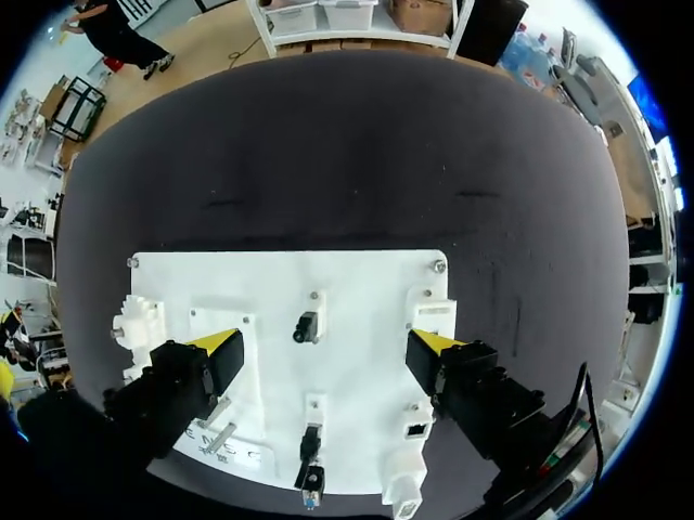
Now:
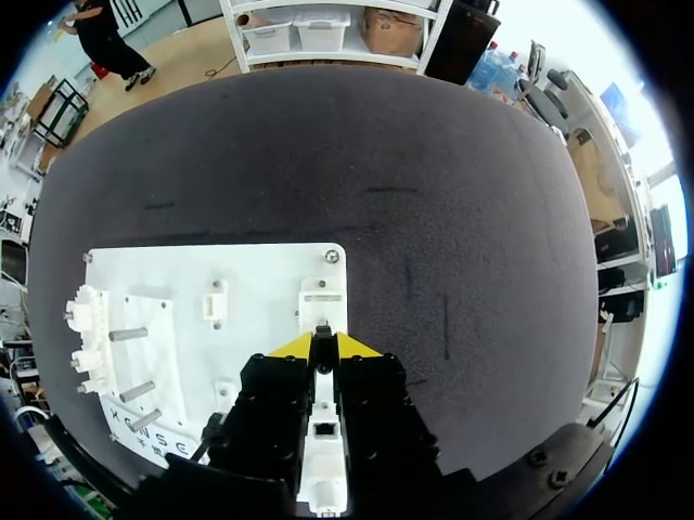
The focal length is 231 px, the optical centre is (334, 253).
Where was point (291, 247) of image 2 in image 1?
[394, 256]
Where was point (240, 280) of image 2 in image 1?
[339, 290]
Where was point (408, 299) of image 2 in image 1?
[492, 303]
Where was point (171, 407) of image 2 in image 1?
[250, 421]
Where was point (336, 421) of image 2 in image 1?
[429, 421]
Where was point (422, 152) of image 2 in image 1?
[501, 155]
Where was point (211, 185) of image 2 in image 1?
[290, 183]
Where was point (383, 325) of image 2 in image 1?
[471, 328]
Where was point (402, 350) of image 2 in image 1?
hidden
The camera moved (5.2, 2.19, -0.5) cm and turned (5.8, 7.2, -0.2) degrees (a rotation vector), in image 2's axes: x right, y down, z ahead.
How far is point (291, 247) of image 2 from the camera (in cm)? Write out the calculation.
In image 1: (394, 256)
Lens distortion: small
Corrected for the turn = (394, 256) rotated by (-5.8, -7.2, 0.2) degrees = (364, 279)
Disparity in x = 364 - 291 = 73 px
Pixels from centre = 364 - 334 = 30 px
Depth = (focal length * move right - pixels from centre * move ahead) / disparity = (231 * 5.2 - 30 * (-0.5)) / 73 = (1201.2 - (-15)) / 73 = 1216.2 / 73 = 16.7 cm
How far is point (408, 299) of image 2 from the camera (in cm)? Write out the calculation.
In image 1: (492, 303)
Lens distortion: too large to triangulate
Depth ~ 16.6 cm
